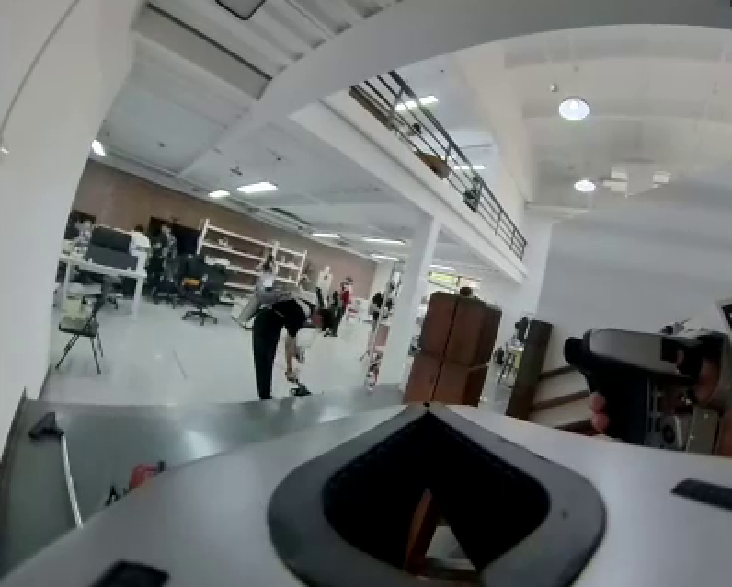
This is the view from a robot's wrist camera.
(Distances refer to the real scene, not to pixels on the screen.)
Q: distance between the spot at pixel [429, 262] and the spot at pixel [331, 411]? -> 2.31 meters
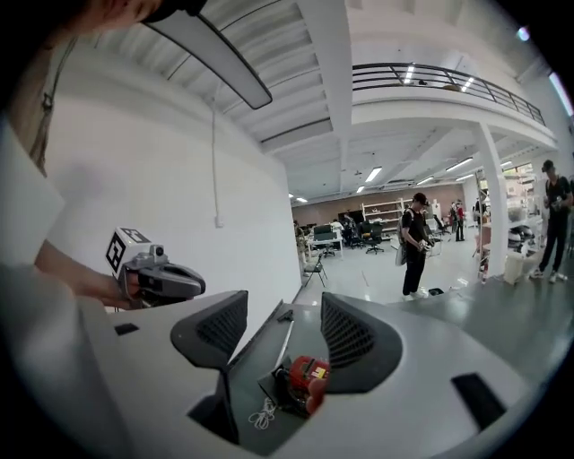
Q: distance between the spot at pixel [262, 218] and the spot at pixel [304, 284]? -> 2.15 meters
